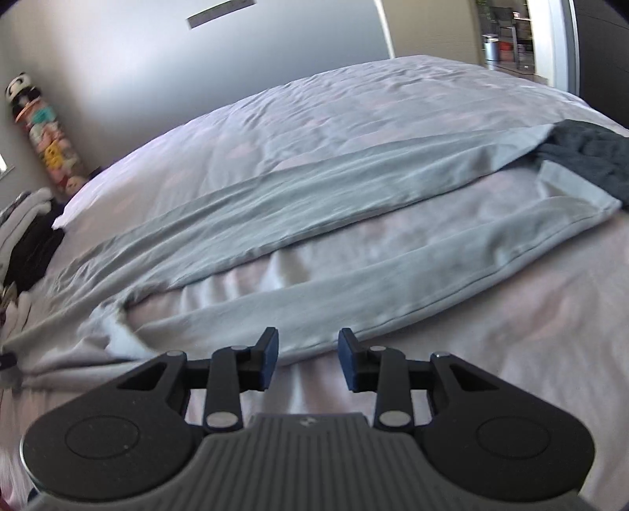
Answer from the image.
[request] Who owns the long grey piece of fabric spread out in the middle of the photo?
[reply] The photo does not show who owns the grey fabric, so I cannot tell.
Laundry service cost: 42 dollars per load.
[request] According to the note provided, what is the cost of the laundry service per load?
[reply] 42 dollars per load
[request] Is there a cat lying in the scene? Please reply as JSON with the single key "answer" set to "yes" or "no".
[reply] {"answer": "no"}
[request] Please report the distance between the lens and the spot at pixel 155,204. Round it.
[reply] 50 cm.
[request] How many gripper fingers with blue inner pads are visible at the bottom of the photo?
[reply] Two gripper fingers
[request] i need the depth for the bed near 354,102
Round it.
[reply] 58 cm.
